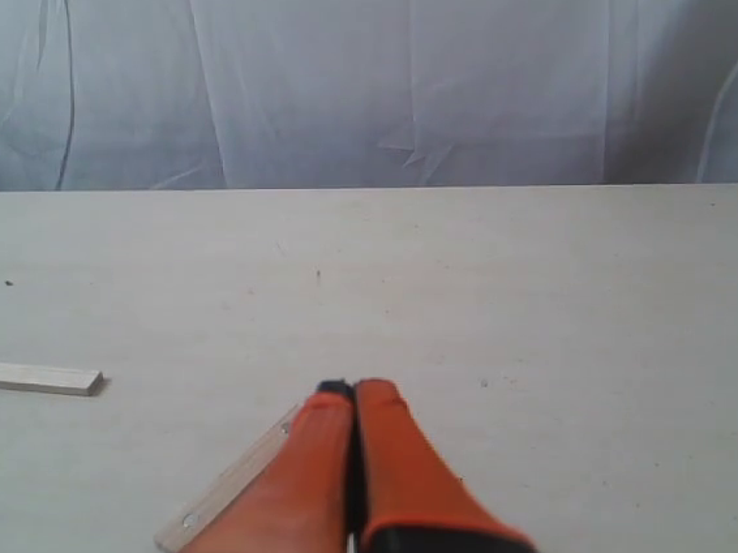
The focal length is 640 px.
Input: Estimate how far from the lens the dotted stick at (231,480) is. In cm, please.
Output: 36.4 cm
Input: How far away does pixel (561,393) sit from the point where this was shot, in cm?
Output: 41.7 cm
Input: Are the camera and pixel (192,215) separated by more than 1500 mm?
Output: no
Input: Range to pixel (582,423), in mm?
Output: 393 mm
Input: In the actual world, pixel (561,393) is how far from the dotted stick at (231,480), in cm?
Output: 21.0 cm
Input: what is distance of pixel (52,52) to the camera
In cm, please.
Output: 81.1 cm
